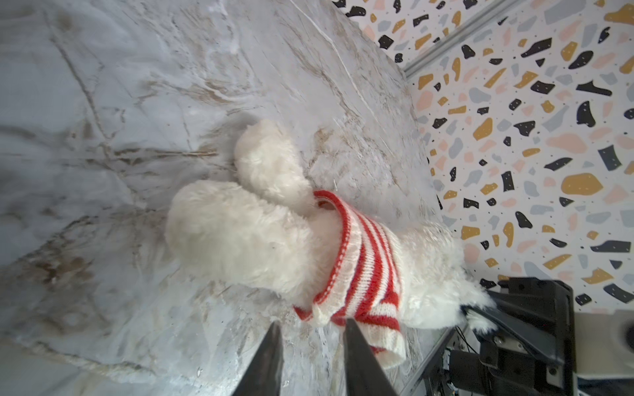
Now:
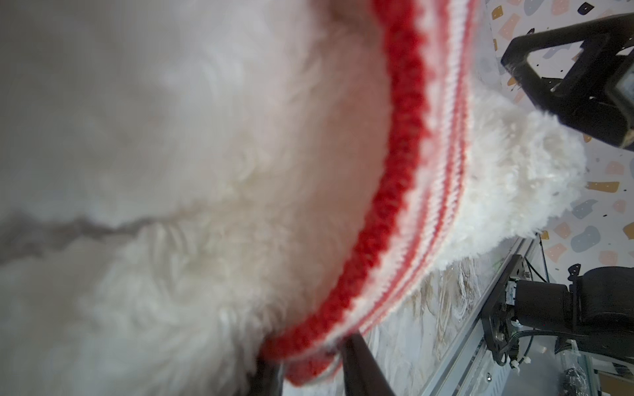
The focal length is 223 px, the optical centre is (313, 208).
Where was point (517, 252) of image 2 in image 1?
[454, 329]
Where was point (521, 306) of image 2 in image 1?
[454, 372]
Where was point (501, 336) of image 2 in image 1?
[438, 394]
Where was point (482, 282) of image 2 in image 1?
[424, 349]
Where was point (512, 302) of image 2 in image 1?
[447, 367]
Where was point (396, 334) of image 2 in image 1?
hidden
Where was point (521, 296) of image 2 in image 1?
[454, 364]
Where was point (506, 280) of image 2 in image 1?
[443, 349]
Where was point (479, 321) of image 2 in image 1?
[422, 380]
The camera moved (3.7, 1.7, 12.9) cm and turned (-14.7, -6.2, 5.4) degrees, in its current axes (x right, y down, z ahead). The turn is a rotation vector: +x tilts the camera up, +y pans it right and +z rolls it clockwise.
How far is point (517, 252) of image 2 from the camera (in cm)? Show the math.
Match in image 1: (454, 329)
Lens distortion: small, but non-square pixels can throw off triangulation
Depth by eye ≈ 42.7 cm
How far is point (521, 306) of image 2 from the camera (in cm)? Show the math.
Match in image 1: (454, 372)
Lens distortion: small, but non-square pixels can throw off triangulation
Depth by eye ≈ 32.2 cm
